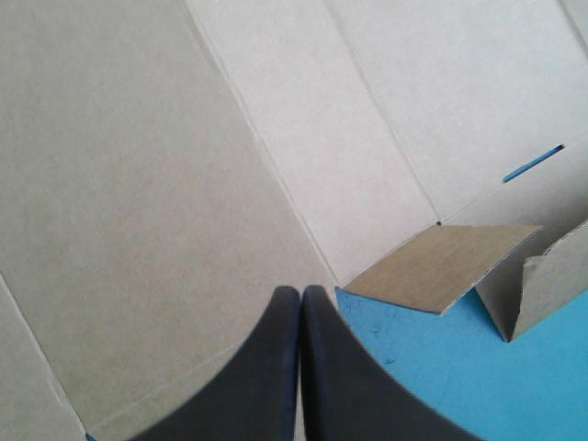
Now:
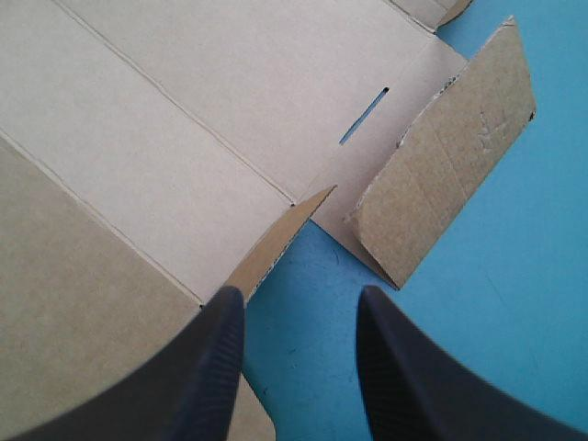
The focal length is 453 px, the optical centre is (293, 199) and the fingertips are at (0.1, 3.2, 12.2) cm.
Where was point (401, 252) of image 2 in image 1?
[536, 309]
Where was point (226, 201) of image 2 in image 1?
[382, 193]
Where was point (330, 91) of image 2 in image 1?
[510, 126]
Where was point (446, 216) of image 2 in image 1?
[577, 290]
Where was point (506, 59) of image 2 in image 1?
out of view
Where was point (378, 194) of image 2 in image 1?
[561, 250]
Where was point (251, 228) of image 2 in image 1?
[397, 229]
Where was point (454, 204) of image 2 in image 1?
out of view
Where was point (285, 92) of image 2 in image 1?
[469, 109]
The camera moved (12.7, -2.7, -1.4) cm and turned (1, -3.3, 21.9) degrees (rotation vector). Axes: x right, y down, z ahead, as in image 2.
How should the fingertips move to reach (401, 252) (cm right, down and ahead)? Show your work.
In image 1: (536, 309)
Lens distortion: small
Without the rotation = (536, 309) rotated by (-1, 3.3, -21.9) degrees = (597, 214)
Disparity in x = 597 - 401 = 196 px
Pixels from centre = 597 - 293 = 304 px
Depth = (focal length * move right - pixels from centre * move ahead) / disparity = (453 * 12.7 - 304 * (-1.4)) / 196 = (5753.1 - (-425.6)) / 196 = 6178.7 / 196 = 31.5 cm
Right of the camera = (x - centre x) * depth / focal length = (401 - 293) * 31.5 / 453 = 7.5 cm
Down from the camera = (y - centre y) * depth / focal length = (252 - 199) * 31.5 / 453 = 3.7 cm
Offset = (right, down, depth) - fingertips = (7.5, 3.7, 31.5) - (0.1, 3.2, 12.2) = (7.4, 0.5, 19.3) cm
Between the fingers? no
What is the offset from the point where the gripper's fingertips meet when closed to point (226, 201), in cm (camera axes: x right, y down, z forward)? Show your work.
In image 1: (382, 193)
Lens distortion: small
Without the rotation = (382, 193) rotated by (-1, 3.3, -21.9) degrees = (401, 163)
Disparity in x = 401 - 226 = 175 px
Pixels from centre = 401 - 293 = 108 px
Depth = (focal length * move right - pixels from centre * move ahead) / disparity = (453 * 12.7 - 108 * (-1.4)) / 175 = (5753.1 - (-151.2)) / 175 = 5904.3 / 175 = 33.7 cm
Right of the camera = (x - centre x) * depth / focal length = (226 - 293) * 33.7 / 453 = -5.0 cm
Down from the camera = (y - centre y) * depth / focal length = (201 - 199) * 33.7 / 453 = 0.1 cm
Offset = (right, down, depth) - fingertips = (-5.0, 0.1, 33.7) - (0.1, 3.2, 12.2) = (-5.1, -3.1, 21.5) cm
Between the fingers? no
